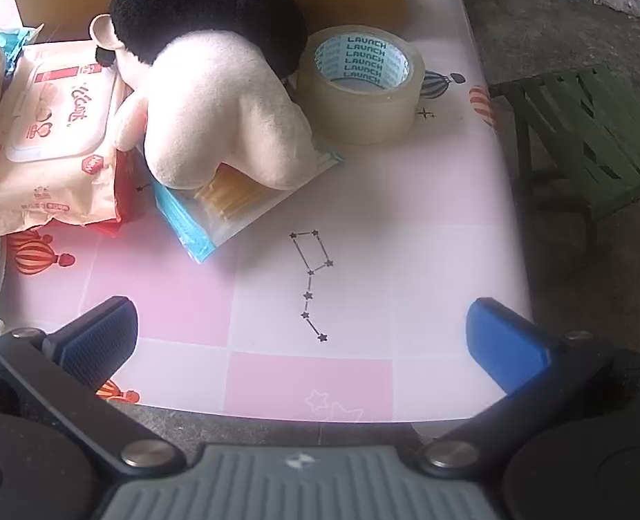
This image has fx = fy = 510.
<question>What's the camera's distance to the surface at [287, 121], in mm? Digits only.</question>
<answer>311</answer>
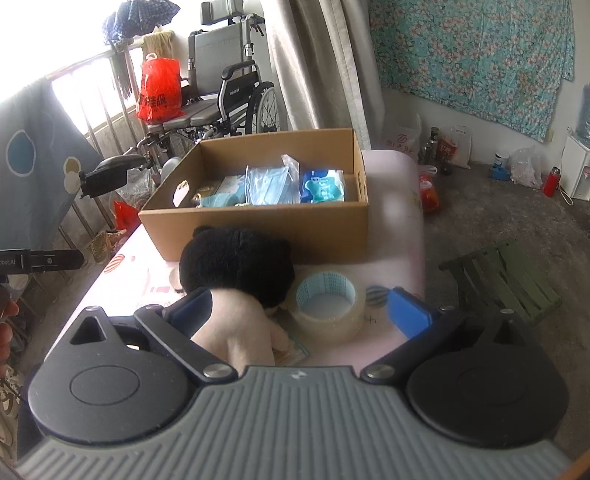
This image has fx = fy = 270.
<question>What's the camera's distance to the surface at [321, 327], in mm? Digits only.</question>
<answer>349</answer>
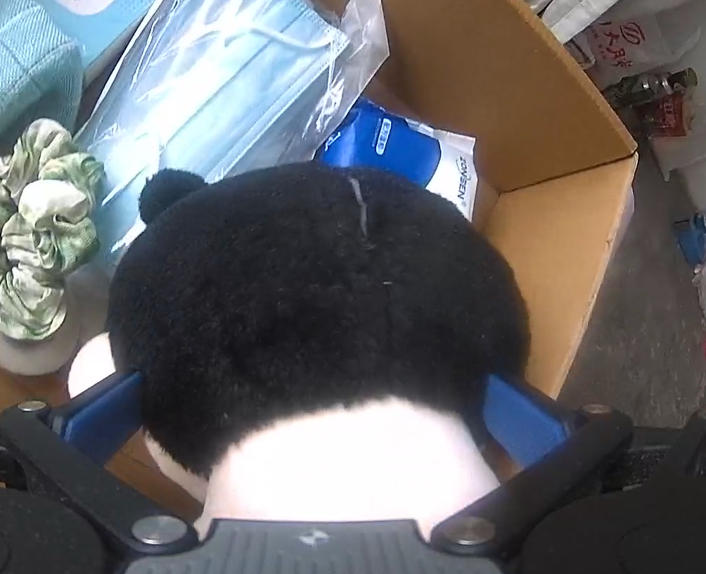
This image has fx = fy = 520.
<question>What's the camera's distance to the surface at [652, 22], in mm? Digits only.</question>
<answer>914</answer>
